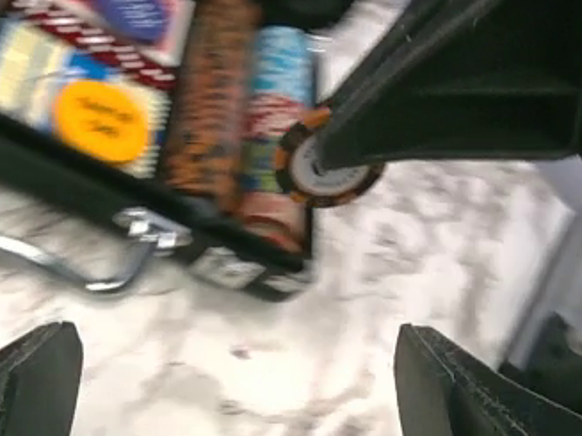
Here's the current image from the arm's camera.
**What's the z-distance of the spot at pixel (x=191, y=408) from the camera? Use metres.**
~0.34 metres

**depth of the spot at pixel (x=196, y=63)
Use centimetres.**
~41 centimetres

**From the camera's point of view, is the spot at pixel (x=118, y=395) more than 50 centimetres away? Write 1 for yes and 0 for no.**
0

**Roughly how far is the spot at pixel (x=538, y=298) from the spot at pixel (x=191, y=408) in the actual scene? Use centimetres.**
~36 centimetres

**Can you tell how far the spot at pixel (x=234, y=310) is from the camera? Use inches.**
~15 inches

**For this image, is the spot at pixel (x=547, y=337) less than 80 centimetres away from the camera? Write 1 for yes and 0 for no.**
1

